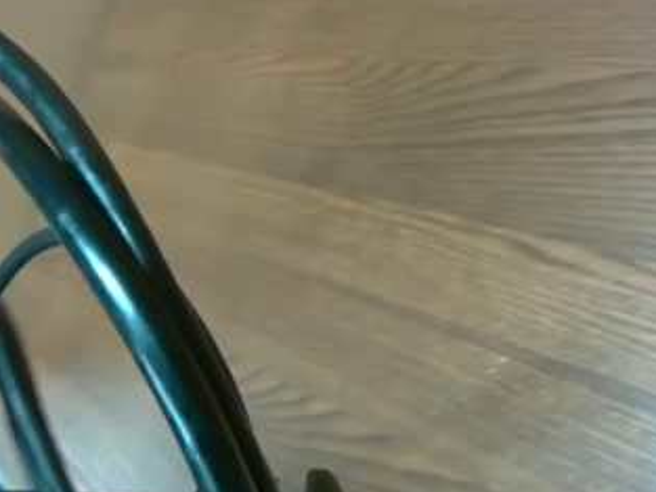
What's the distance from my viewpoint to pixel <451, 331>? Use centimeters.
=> 48 centimeters
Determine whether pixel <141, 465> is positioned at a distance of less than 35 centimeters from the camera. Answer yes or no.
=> no
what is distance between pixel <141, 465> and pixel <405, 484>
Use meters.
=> 0.30 meters
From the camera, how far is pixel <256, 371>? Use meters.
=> 0.59 meters
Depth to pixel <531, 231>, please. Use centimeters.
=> 46 centimeters
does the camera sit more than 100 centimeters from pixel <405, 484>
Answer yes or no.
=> no
